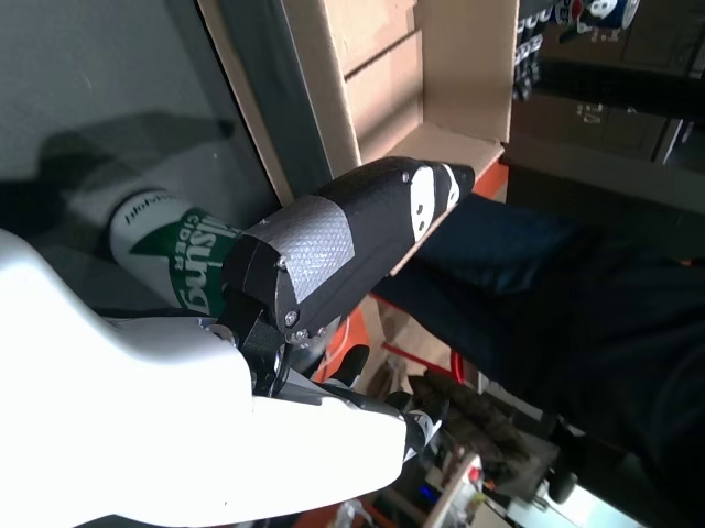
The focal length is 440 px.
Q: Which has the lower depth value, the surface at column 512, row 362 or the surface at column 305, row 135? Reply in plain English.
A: Between the surface at column 512, row 362 and the surface at column 305, row 135, the lens is nearest to the surface at column 305, row 135.
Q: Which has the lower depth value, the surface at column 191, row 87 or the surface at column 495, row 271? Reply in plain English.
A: Between the surface at column 191, row 87 and the surface at column 495, row 271, the lens is nearest to the surface at column 191, row 87.
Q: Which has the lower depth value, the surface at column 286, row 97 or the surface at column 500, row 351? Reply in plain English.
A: Between the surface at column 286, row 97 and the surface at column 500, row 351, the lens is nearest to the surface at column 286, row 97.
